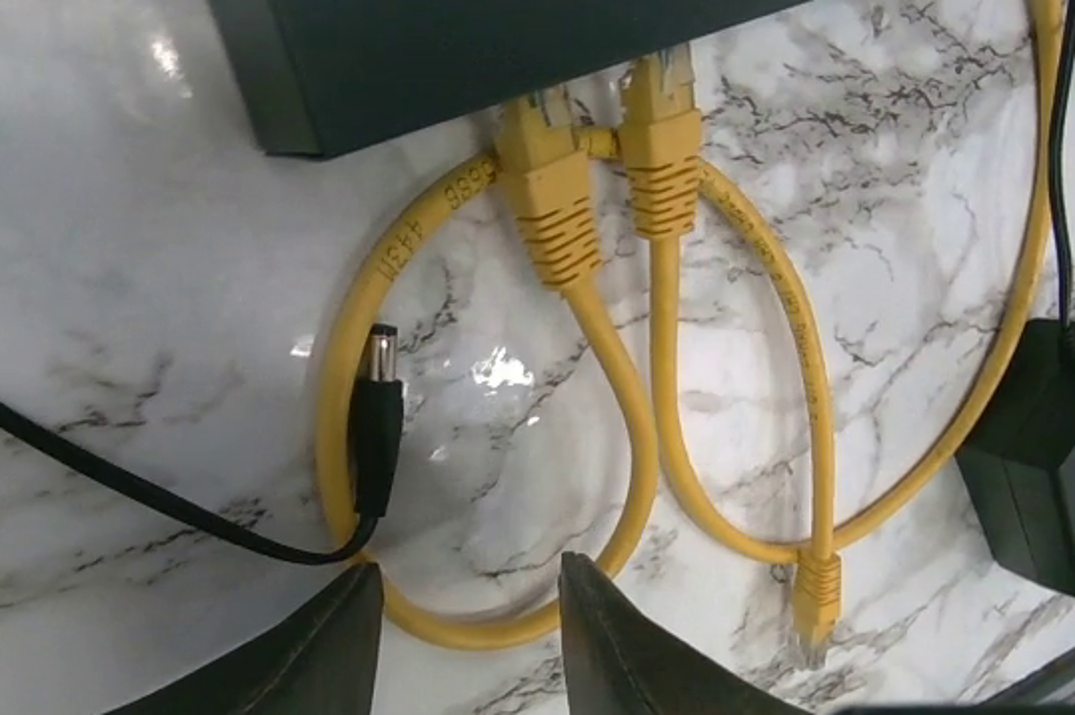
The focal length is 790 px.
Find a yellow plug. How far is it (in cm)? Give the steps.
Pixel: (544, 176)
Endpoints: (510, 203), (590, 177)
Size in pixels = √((590 - 510)² + (203 - 177)²) = 84 px
True size ≈ 1.4 cm
Depth = focal length × true size / size in pixels = 790 × 1.4 / 84 = 13.2 cm
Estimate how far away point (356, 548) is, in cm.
15.1
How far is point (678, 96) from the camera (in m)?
0.138
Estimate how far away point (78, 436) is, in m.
0.119
